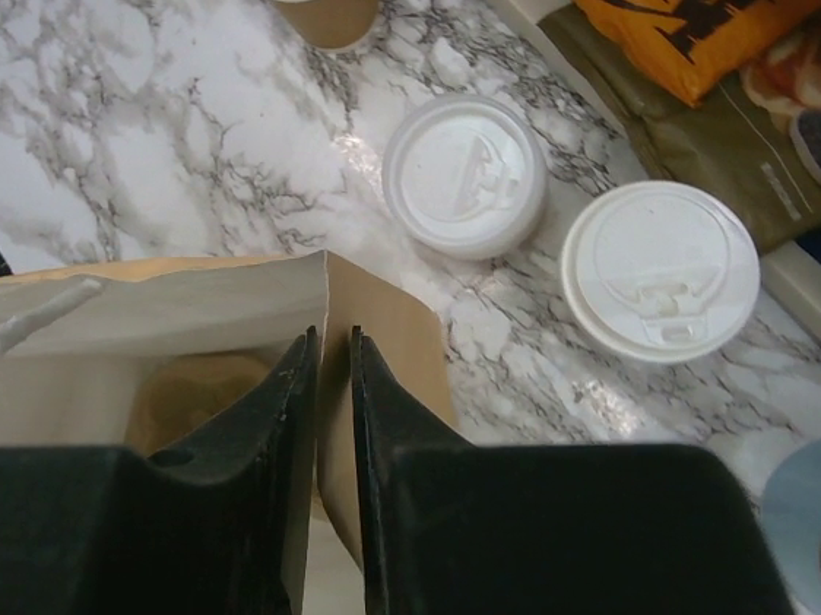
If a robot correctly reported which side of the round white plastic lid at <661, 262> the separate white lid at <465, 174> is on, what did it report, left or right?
left

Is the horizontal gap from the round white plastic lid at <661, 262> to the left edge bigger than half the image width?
yes

